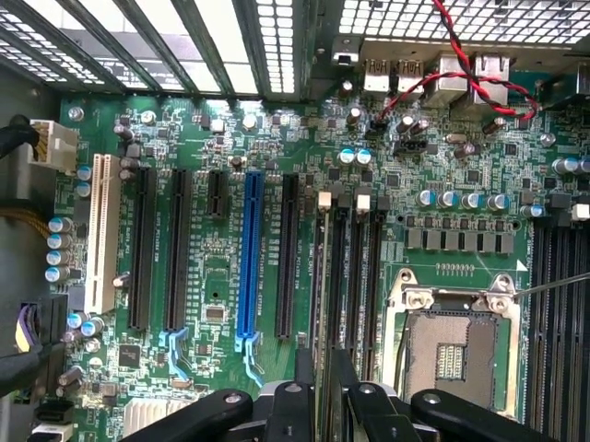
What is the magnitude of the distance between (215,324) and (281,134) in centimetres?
11.5

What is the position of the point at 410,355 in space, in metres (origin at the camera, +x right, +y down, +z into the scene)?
(0.066, 0.074, 0.204)

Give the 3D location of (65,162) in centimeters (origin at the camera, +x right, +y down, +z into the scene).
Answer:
(-12.5, -3.4, 19.7)

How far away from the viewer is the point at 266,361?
0.676ft

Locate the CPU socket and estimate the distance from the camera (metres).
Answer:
(452,340), 0.204 metres

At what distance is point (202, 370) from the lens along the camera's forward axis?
20.6 cm

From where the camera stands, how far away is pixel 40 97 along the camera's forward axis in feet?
0.654

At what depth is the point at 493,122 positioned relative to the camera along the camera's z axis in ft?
0.644

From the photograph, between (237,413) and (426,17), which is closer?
(237,413)

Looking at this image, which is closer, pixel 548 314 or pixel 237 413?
pixel 237 413

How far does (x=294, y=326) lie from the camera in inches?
8.12

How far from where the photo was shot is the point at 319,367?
20.4cm

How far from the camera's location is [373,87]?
0.630 feet

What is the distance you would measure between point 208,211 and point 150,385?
106 mm

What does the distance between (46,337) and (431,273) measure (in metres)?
0.212

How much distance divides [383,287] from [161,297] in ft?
0.414

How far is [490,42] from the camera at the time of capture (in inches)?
6.68

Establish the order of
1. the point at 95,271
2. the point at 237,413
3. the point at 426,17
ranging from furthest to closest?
the point at 95,271 → the point at 426,17 → the point at 237,413
